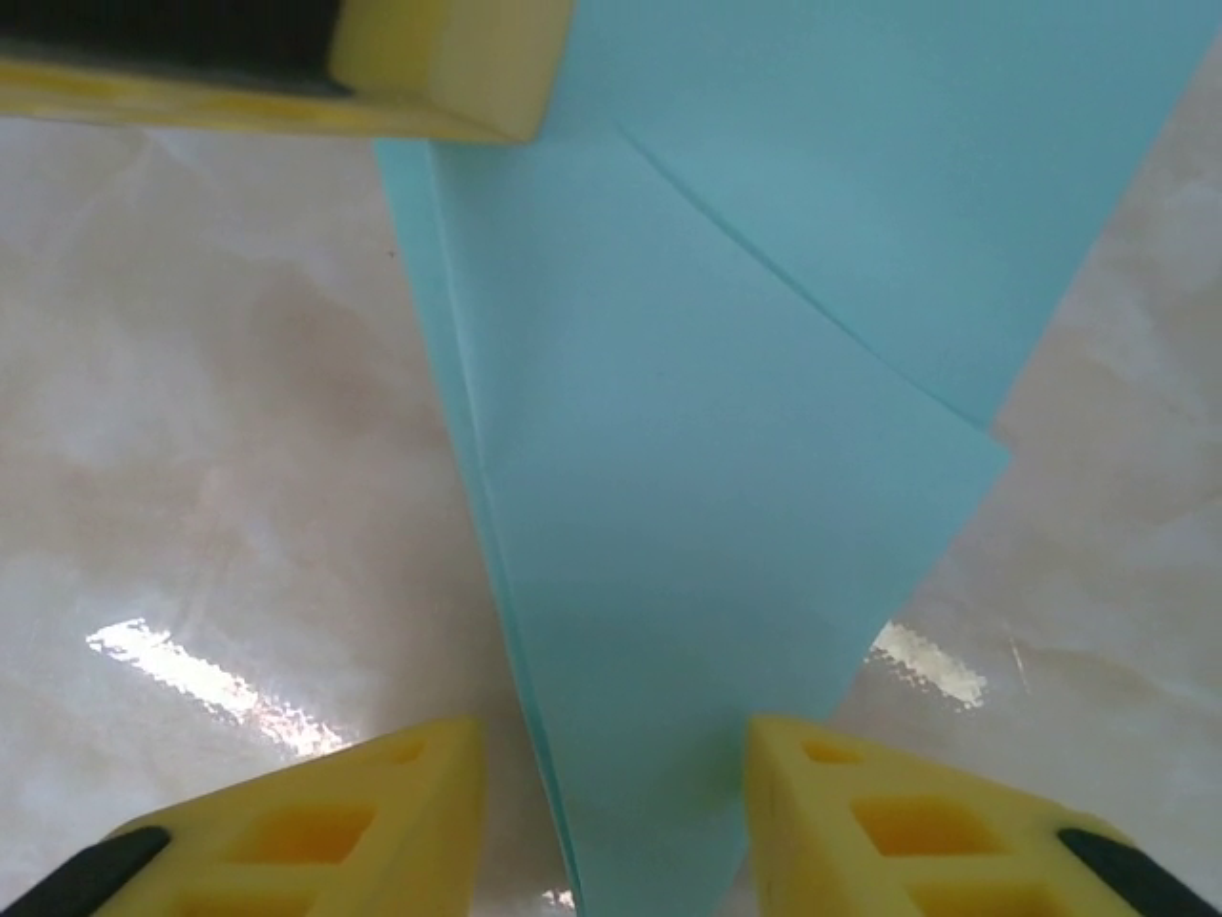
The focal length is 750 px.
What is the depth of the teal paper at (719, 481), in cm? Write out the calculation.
True span ≈ 6.6 cm
Edge pixels: (483, 545), (955, 418)
Apparent span = √((955 - 483)² + (545 - 418)²) = 489 px
Depth = focal length × true span / apparent span = 750 × 6.6 / 489 = 10.1 cm
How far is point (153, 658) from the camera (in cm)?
10.0
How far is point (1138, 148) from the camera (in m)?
0.100
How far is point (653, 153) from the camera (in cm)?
9.8
